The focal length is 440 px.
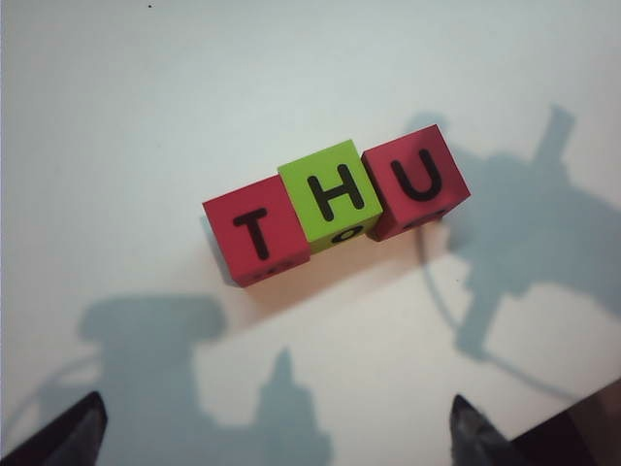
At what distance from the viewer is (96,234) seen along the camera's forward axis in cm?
31.0

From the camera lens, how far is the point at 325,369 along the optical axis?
293 millimetres

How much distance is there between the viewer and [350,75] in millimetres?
341

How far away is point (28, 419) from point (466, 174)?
34.0cm

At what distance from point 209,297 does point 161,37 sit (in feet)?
0.678

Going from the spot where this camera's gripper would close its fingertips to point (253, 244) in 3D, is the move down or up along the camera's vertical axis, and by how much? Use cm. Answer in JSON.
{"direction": "up", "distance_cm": 3.2}

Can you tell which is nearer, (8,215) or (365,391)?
(365,391)

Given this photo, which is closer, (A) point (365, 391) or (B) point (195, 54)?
(A) point (365, 391)

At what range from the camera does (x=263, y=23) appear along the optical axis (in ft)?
1.145

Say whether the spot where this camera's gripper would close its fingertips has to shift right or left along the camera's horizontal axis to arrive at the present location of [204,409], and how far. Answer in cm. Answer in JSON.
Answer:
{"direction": "left", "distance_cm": 6.5}

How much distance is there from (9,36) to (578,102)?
1.459 feet

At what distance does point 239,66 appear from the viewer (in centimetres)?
34.1

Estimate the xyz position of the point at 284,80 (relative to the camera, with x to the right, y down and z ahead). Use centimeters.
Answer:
(-2.6, -11.8, 33.9)

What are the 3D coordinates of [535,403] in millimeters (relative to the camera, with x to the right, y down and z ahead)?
(142, 111, 290)

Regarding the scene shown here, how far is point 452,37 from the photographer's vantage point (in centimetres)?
34.9

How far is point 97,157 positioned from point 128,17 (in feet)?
0.386

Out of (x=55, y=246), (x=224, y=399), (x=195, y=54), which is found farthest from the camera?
(x=195, y=54)

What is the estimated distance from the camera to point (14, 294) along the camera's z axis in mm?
300

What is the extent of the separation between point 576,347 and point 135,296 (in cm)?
30.1

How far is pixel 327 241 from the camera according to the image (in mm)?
283

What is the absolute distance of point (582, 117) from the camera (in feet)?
1.104

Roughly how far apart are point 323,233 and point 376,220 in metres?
0.045

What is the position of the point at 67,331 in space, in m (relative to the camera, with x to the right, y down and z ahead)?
(-0.168, 0.065, 0.295)

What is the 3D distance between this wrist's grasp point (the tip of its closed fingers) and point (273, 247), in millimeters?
169

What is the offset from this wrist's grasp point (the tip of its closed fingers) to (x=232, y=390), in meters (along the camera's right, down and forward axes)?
(-0.047, 0.064, 0.194)

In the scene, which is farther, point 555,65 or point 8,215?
point 555,65

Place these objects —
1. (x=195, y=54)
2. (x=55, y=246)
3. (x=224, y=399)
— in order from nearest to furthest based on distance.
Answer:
(x=224, y=399) < (x=55, y=246) < (x=195, y=54)
